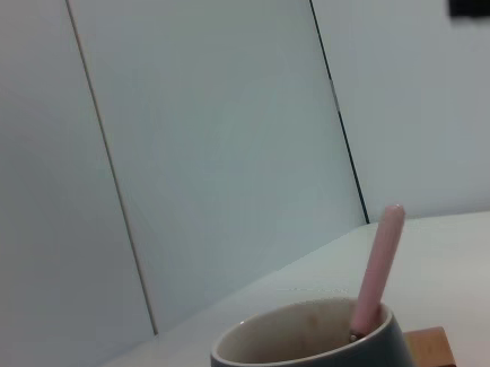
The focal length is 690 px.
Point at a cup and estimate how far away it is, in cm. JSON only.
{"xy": [265, 365], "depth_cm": 26.7}
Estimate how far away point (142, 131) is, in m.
0.74
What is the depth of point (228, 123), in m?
0.84
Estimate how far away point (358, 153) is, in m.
0.99
